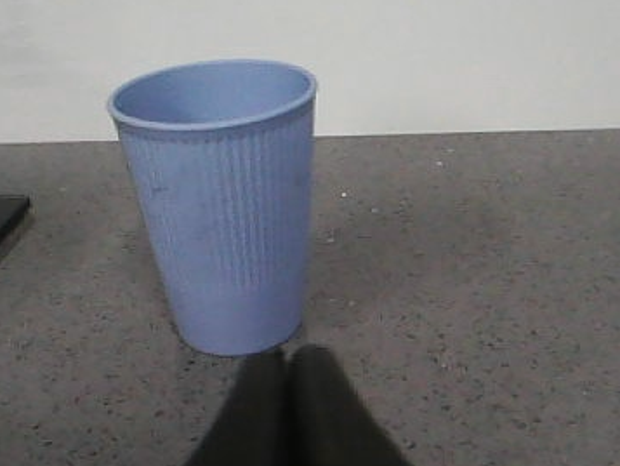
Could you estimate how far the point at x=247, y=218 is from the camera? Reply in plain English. Roughly 316 mm.
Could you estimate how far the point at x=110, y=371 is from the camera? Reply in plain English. Roughly 353 mm.
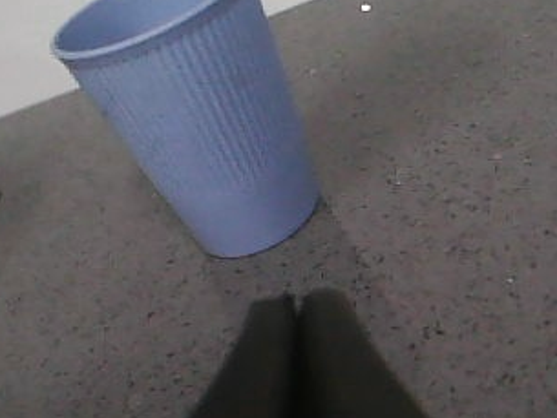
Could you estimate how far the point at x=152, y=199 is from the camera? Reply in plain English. Roughly 444 mm.
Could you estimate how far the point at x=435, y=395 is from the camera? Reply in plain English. Roughly 271 mm.
